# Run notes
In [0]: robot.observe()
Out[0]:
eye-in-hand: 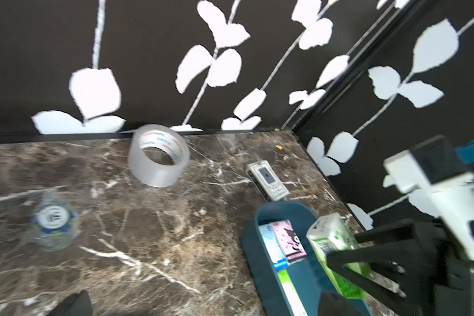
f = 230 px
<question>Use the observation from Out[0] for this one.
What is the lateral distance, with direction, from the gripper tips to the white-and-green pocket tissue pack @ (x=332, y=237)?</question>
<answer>12.9 cm right</answer>
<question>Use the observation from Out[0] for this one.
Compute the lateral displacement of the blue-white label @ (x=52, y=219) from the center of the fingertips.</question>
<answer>16.9 cm left</answer>
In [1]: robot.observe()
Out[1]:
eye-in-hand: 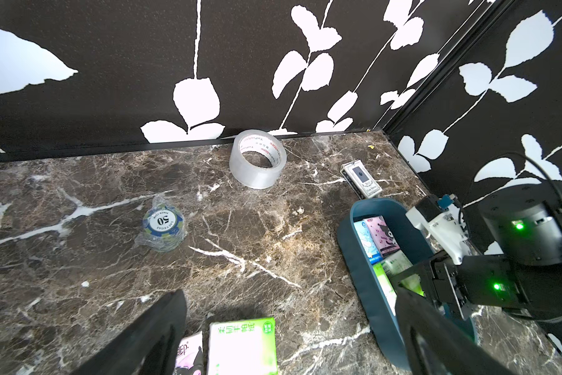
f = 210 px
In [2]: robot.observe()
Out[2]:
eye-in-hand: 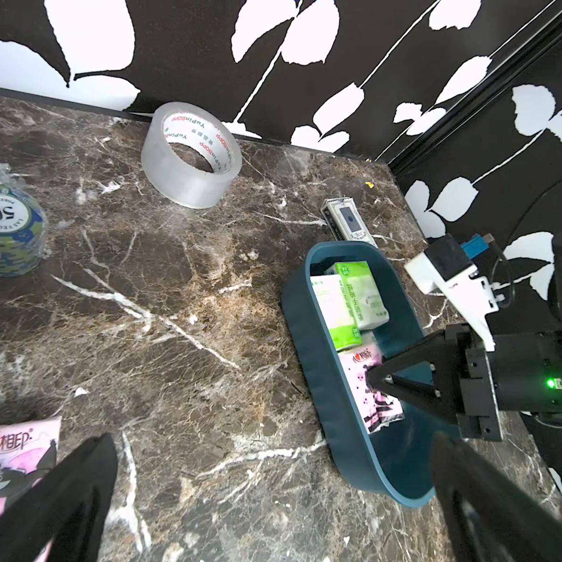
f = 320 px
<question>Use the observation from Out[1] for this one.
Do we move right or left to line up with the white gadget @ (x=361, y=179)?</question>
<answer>right</answer>
